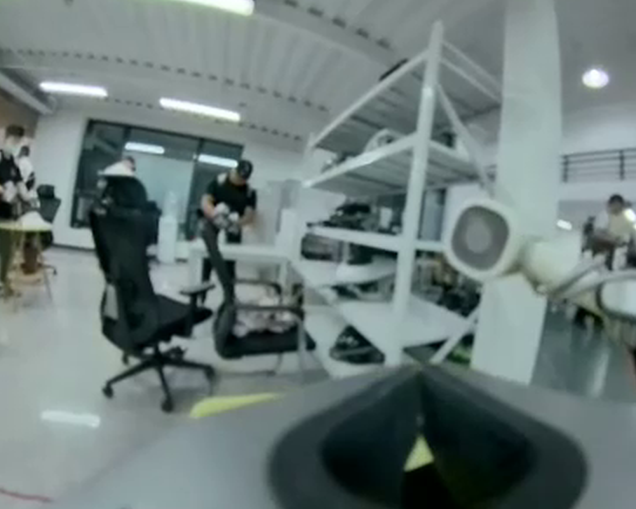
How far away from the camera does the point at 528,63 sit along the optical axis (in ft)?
2.576

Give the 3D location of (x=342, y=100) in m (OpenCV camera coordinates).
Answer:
(0.237, -2.284, 3.593)

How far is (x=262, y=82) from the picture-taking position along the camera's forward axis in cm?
352.8

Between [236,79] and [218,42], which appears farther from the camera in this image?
[236,79]

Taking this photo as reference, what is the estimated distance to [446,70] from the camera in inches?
37.37

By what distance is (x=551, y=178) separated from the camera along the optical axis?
826mm

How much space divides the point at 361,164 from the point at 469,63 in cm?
75.9

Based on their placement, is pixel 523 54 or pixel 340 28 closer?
pixel 523 54

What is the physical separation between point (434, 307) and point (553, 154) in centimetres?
112.8

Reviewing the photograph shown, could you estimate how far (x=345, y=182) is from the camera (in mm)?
2078

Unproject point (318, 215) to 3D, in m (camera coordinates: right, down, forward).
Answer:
(-0.019, -0.863, 5.931)

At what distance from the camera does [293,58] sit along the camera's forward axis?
2.774 metres

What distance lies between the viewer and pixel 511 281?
89.5 centimetres

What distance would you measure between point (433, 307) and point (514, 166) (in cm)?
98.5

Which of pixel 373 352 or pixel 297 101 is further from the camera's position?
pixel 297 101

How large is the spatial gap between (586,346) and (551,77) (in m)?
2.216

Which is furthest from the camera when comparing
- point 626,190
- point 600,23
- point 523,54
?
point 626,190

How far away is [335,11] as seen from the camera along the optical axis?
6.049 feet

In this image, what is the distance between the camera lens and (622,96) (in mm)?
2743

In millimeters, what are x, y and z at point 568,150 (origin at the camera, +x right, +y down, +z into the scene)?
(6254, -2755, 4340)

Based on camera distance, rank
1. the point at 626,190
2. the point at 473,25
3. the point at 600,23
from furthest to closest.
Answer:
the point at 626,190
the point at 600,23
the point at 473,25

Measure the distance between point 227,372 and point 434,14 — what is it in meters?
3.159

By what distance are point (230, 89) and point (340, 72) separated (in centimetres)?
187.2
